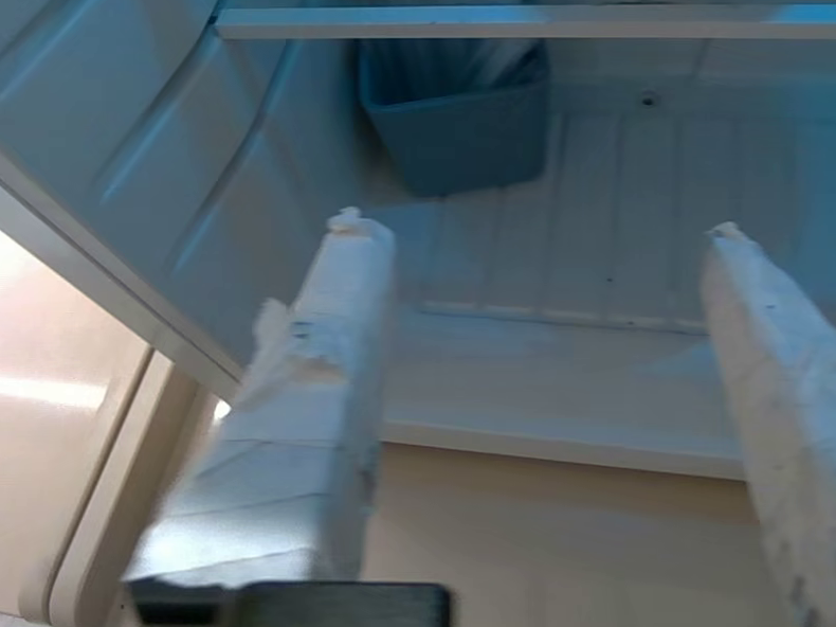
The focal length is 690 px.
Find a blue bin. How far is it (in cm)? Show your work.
Pixel: (462, 139)
Endpoints: (372, 122), (547, 120)
Size in the image = √((547 − 372)² + (122 − 120)²) = 175 px
Physical size ≈ 8.1 cm
Distance from the camera = focal length × physical size / size in the image = 690 × 8.1 / 175 = 31.9 cm
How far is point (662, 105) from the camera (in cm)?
37.8
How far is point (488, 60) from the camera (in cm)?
30.2
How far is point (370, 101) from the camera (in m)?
0.308
